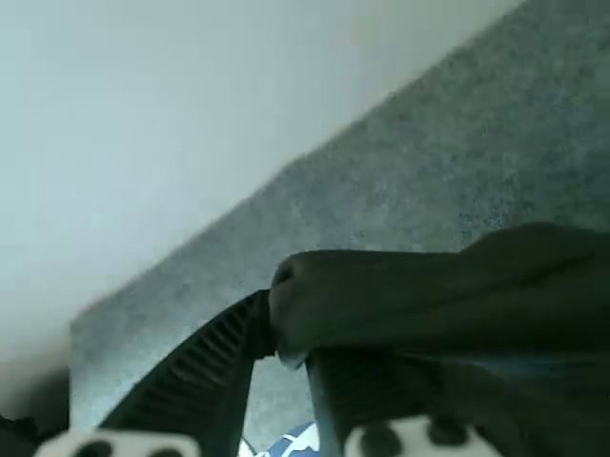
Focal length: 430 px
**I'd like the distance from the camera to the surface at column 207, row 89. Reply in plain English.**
The surface at column 207, row 89 lies at roughly 14.8 inches from the camera.

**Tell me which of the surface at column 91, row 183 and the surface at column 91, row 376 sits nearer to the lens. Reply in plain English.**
In the depth comparison of the surface at column 91, row 183 and the surface at column 91, row 376, the closer one is the surface at column 91, row 183.

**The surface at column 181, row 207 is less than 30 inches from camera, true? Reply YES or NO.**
YES.

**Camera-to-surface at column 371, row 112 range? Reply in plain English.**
The camera is separated from the surface at column 371, row 112 by 17.4 inches.

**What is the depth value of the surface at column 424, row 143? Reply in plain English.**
The camera is separated from the surface at column 424, row 143 by 15.5 inches.

